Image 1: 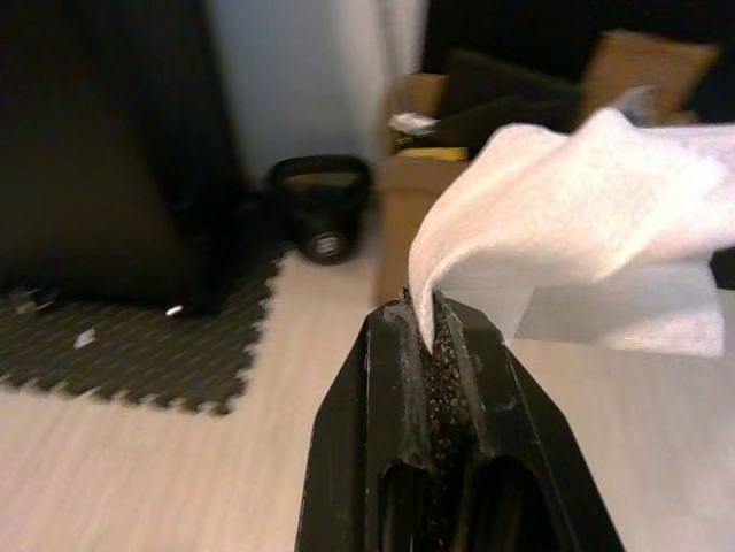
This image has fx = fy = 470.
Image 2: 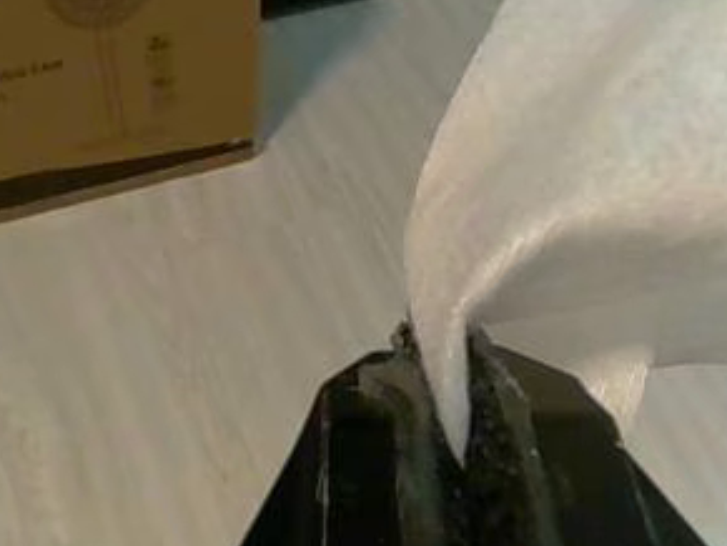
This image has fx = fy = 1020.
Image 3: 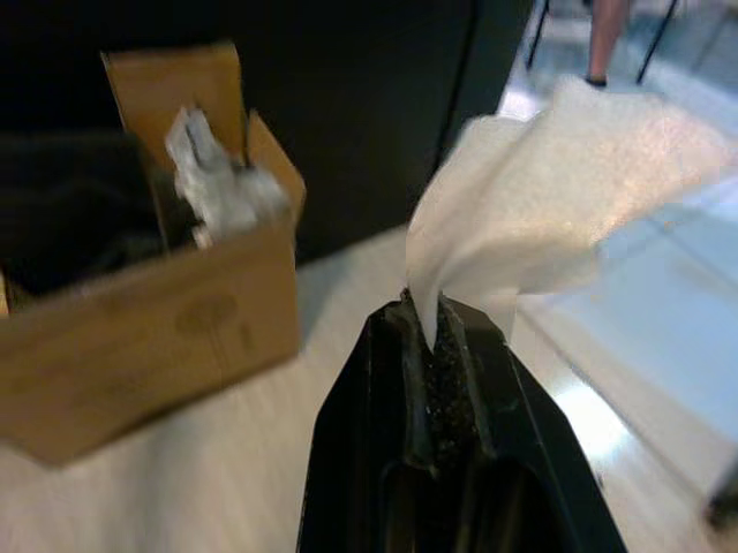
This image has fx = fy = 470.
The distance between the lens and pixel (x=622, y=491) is 74 cm.
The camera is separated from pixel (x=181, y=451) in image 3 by 75 cm.
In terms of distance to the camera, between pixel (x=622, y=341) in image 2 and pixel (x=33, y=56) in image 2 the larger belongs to pixel (x=33, y=56) in image 2.
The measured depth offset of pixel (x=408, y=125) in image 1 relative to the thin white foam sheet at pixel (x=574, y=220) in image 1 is 64 cm.
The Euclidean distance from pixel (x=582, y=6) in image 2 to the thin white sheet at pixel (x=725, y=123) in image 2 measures 2 cm.
